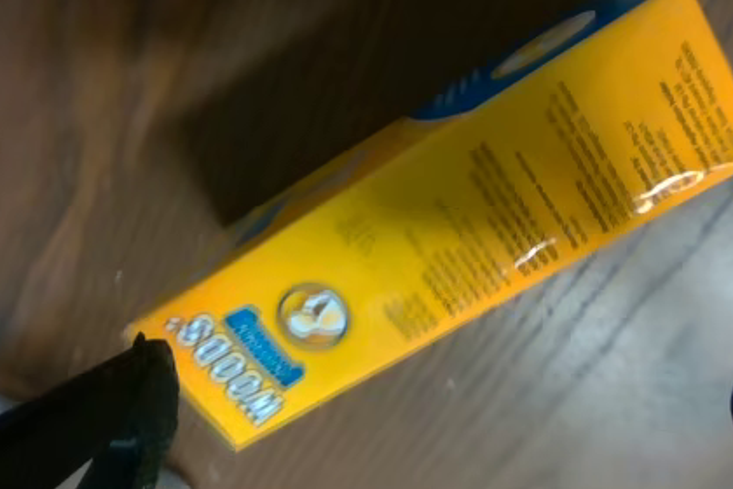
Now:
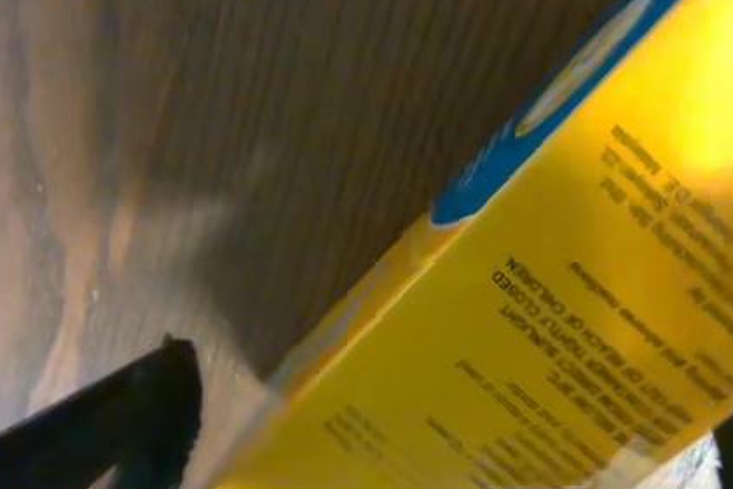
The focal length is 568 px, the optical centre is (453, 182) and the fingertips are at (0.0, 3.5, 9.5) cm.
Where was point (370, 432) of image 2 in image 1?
[366, 234]
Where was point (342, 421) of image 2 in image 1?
[351, 223]
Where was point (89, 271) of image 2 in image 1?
[104, 164]
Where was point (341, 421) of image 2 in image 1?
[350, 223]
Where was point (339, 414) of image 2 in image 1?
[350, 218]
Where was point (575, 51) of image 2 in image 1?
[537, 33]
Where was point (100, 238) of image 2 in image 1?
[118, 137]
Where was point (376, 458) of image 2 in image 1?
[365, 253]
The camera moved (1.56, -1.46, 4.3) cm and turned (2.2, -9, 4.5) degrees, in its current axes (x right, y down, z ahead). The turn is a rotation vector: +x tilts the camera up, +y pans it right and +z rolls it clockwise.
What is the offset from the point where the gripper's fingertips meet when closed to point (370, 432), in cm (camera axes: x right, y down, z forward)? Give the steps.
In image 1: (366, 234)
Lens distortion: small
Corrected for the turn = (366, 234) rotated by (-2.2, 9, -4.5) degrees = (461, 259)
Disparity in y = 259 - 432 = -173 px
Pixels from centre = 259 - 182 = 77 px
Depth = (focal length * move down - pixels from centre * move ahead) / disparity = (568 * (-1.46) - 77 * 4.3) / (-173) = (-829.28 - 331.1) / (-173) = -1160.38 / (-173) = 6.7 cm
Right of the camera = (x - centre x) * depth / focal length = (370 - 453) * 6.7 / 568 = -1.0 cm
Down from the camera = (y - centre y) * depth / focal length = (432 - 182) * 6.7 / 568 = 2.9 cm
Offset = (right, down, depth) - fingertips = (-1.0, 2.9, 6.7) - (0.0, 3.5, 9.5) = (-1.0, -0.6, -2.8) cm
Would the fingertips close on that exact spot? maybe
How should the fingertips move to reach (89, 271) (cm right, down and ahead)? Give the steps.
In image 1: (104, 164)
Lens distortion: small
Corrected for the turn = (104, 164) rotated by (-2.2, 9, -4.5) degrees = (217, 208)
Disparity in x = 217 - 89 = 128 px
Pixels from centre = 217 - 453 = -236 px
Depth = (focal length * move right - pixels from centre * move ahead) / disparity = (568 * 1.56 - (-236) * 4.3) / 128 = (886.08 - (-1014.8)) / 128 = 1900.88 / 128 = 14.9 cm
Right of the camera = (x - centre x) * depth / focal length = (89 - 453) * 14.9 / 568 = -9.5 cm
Down from the camera = (y - centre y) * depth / focal length = (271 - 182) * 14.9 / 568 = 2.3 cm
Offset = (right, down, depth) - fingertips = (-9.5, 2.3, 14.9) - (0.0, 3.5, 9.5) = (-9.5, -1.2, 5.4) cm
Would the fingertips close on that exact spot? no
